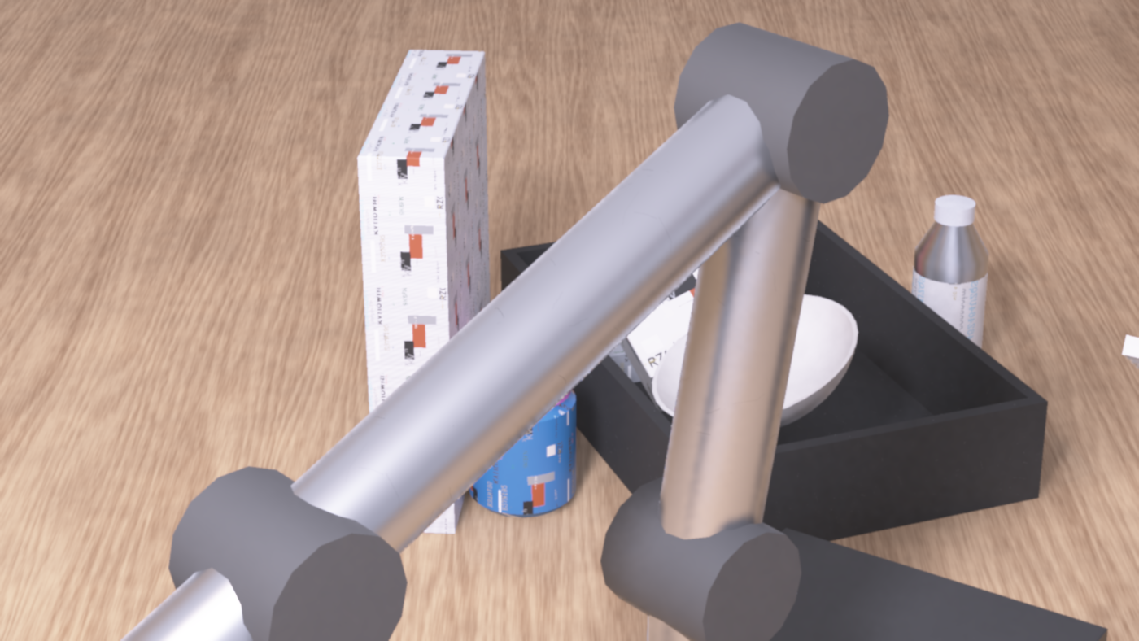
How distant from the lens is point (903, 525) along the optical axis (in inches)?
59.67

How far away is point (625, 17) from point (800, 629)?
1.345 meters

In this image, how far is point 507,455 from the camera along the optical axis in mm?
1502

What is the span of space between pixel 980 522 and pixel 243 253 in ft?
2.391

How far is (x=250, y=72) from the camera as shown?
238.0cm

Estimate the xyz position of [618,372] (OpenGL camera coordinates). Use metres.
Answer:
(0.034, -0.036, -1.561)

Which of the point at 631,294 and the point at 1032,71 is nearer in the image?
the point at 631,294

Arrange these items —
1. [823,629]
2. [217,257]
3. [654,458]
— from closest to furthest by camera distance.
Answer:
[823,629] < [654,458] < [217,257]

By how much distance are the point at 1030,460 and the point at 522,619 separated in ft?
1.236

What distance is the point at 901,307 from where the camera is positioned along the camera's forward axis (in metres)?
1.677

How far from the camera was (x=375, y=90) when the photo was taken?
7.633ft

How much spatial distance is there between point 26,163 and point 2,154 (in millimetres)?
37

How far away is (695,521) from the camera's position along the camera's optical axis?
110.7cm

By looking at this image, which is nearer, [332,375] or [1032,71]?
[332,375]

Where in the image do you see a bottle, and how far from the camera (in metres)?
(953, 267), 1.678 metres

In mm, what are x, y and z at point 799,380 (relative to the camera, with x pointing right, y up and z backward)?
(160, -42, -1560)

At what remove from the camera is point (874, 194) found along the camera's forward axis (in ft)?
6.755

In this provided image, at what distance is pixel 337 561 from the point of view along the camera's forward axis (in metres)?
0.907
